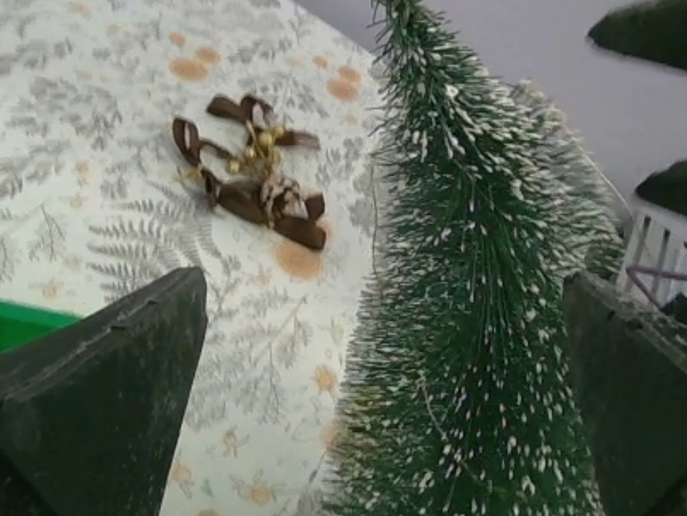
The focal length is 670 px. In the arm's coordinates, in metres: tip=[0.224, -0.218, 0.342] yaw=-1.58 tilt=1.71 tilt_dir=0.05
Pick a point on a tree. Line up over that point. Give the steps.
Tree: pixel (506, 487)
Spot straight below the gripper: below the image
Offset right in the image ~ 0.063 m
Offset up in the image ~ -0.007 m, after correcting for the viewing angle (in raw pixels, the point is above the landing spot)
Image right, in the arm's axes = (cos(yaw), sin(yaw)) = (cos(-1.58), sin(-1.58)) = (-0.009, -1.000)
Image up, in the arm's axes = (-sin(yaw), cos(yaw)) = (1.000, -0.009)
Move = offset right * image right + offset up * image up = 0.063 * (-0.009, -1.000) + (-0.007) * (1.000, -0.009) = (-0.008, -0.063) m
Target = tip + move = (0.224, -0.218) + (-0.008, -0.063) = (0.216, -0.281) m
Length of the move = sqrt((-0.008)**2 + (-0.063)**2) = 0.064 m
Lined up before moving (within 0.02 m)? 0.064 >= 0.02, so no
